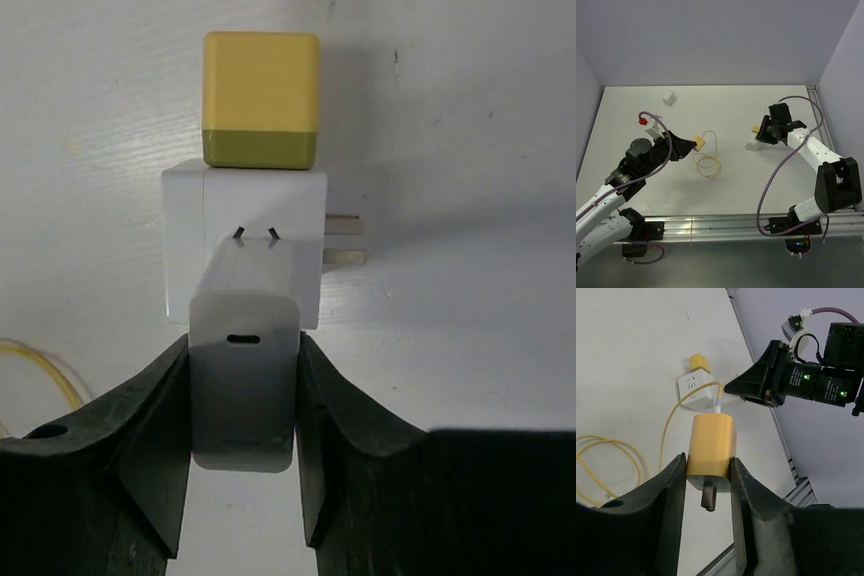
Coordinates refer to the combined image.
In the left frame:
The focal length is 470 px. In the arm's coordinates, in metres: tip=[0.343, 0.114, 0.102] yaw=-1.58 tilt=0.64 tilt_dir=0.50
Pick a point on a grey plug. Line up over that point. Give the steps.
Grey plug: at (244, 402)
Spot straight below the gripper: (245, 344)
Offset right in the image ≈ 0.009 m
Offset up in the image ≈ -0.005 m
Image right, in the arm's axes = (cos(yaw), sin(yaw)) = (cos(-1.58), sin(-1.58)) = (-0.009, -1.000)
Image up, in the arm's axes = (-sin(yaw), cos(yaw)) = (1.000, -0.009)
Move = offset right × image right + offset up × image up = 0.009 × (-0.009, -1.000) + (-0.005) × (1.000, -0.009) = (-0.005, -0.009) m
Goal = tip + move = (0.343, 0.114) + (-0.005, -0.009) = (0.338, 0.105) m
Length of the move = √((-0.005)² + (-0.009)²) = 0.010 m
Lined up already (within 0.02 m)? 0.010 < 0.02, so yes
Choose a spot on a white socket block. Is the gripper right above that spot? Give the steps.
White socket block: at (191, 257)
Spot straight below the gripper: (245, 344)
Offset right in the image ≈ -0.030 m
Offset up in the image ≈ 0.020 m
Image right, in the arm's axes = (cos(yaw), sin(yaw)) = (cos(-1.58), sin(-1.58)) = (-0.009, -1.000)
Image up, in the arm's axes = (-sin(yaw), cos(yaw)) = (1.000, -0.009)
Move = offset right × image right + offset up × image up = -0.030 × (-0.009, -1.000) + 0.020 × (1.000, -0.009) = (0.020, 0.030) m
Goal = tip + move = (0.343, 0.114) + (0.020, 0.030) = (0.363, 0.144) m
Length of the move = √(0.020² + 0.030²) = 0.036 m
Lined up (within 0.02 m)? 0.036 ≥ 0.02, so no
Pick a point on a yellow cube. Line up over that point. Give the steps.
Yellow cube: at (262, 98)
Spot straight below the gripper: (245, 344)
Offset right in the image ≈ -0.008 m, after correcting for the viewing angle (in raw pixels, the point is right of the landing spot)
Offset up in the image ≈ 0.074 m
Image right, in the arm's axes = (cos(yaw), sin(yaw)) = (cos(-1.58), sin(-1.58)) = (-0.009, -1.000)
Image up, in the arm's axes = (-sin(yaw), cos(yaw)) = (1.000, -0.009)
Move = offset right × image right + offset up × image up = -0.008 × (-0.009, -1.000) + 0.074 × (1.000, -0.009) = (0.074, 0.007) m
Goal = tip + move = (0.343, 0.114) + (0.074, 0.007) = (0.417, 0.121) m
Length of the move = √(0.074² + 0.007²) = 0.074 m
Lined up already (within 0.02 m)? 0.074 ≥ 0.02, so no
